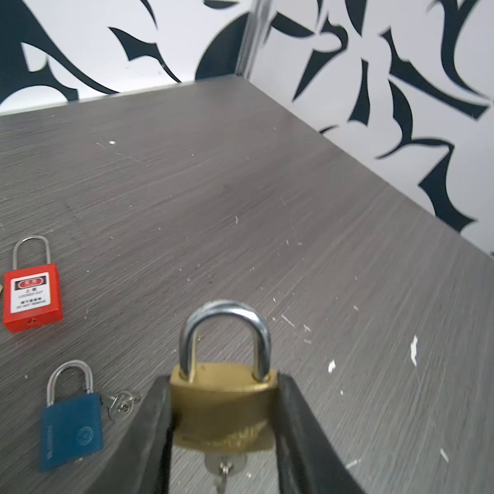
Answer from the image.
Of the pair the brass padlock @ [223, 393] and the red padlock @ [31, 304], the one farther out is the red padlock.
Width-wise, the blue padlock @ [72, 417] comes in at 39 mm.
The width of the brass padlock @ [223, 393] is 35 mm.
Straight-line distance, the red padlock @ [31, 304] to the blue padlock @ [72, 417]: 90 mm.
